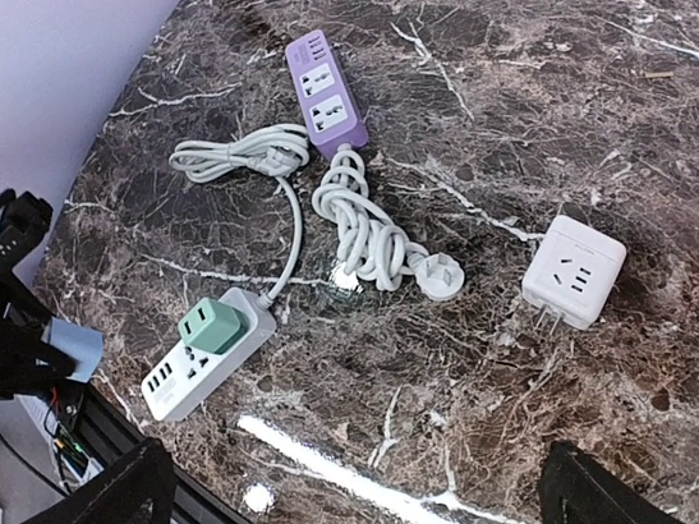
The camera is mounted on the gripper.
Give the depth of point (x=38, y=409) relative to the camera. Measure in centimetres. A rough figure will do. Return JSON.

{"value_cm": 51}

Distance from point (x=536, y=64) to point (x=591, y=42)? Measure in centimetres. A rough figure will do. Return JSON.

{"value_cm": 7}

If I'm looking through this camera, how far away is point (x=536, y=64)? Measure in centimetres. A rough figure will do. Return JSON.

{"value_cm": 37}

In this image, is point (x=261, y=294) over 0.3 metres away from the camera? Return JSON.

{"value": true}

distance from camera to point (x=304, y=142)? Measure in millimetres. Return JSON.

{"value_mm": 404}

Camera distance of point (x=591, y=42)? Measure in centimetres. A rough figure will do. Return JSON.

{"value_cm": 35}

